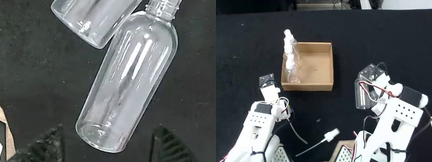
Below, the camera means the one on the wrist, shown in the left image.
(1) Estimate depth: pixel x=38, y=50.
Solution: 196 millimeters
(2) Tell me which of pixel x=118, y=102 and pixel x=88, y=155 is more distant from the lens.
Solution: pixel x=88, y=155
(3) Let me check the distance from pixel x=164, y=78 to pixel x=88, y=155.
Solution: 92 millimeters
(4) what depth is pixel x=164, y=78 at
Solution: 218 millimeters
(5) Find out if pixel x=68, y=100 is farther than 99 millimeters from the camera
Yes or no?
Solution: yes
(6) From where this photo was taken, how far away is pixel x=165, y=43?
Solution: 174 millimeters
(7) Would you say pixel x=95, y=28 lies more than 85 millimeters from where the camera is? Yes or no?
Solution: yes
